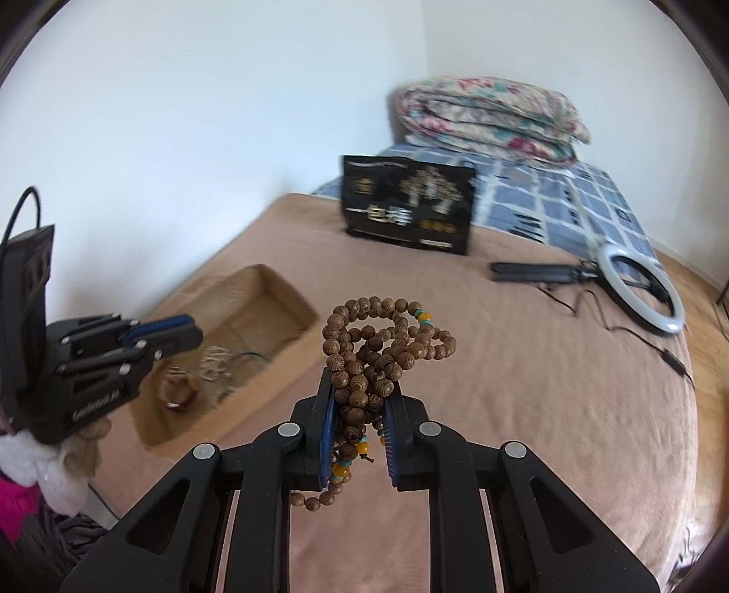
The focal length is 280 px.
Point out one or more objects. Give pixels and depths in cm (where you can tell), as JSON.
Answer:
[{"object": "ring-shaped bracelet", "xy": [180, 388]}, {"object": "box", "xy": [278, 292], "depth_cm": 39.0}, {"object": "folded floral quilt", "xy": [492, 119], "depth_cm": 77.4}, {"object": "ring light", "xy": [638, 287]}, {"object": "brown wooden bead necklace", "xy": [377, 346]}, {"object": "pale bead string", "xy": [213, 360]}]

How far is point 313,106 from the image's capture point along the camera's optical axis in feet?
2.044

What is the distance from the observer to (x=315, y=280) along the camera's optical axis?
443 mm

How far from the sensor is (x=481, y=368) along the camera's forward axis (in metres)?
0.305

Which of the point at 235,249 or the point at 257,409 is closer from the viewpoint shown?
the point at 257,409

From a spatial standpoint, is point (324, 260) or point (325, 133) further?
point (325, 133)

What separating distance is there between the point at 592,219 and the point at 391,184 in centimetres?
60.7

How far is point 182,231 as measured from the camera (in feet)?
1.515

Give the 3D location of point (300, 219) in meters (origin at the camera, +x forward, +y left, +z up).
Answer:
(0.591, 0.130, 0.185)

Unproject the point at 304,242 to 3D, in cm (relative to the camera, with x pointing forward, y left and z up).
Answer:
(52.5, 10.5, 11.7)

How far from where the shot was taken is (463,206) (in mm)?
403

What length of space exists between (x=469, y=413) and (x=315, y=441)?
247mm

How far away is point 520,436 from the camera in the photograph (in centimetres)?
23.8

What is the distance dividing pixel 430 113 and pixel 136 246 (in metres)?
1.039

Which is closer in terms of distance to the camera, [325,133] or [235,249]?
[235,249]

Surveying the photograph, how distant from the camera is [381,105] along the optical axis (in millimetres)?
879

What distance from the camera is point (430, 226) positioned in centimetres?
44.0

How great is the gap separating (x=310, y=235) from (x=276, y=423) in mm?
372
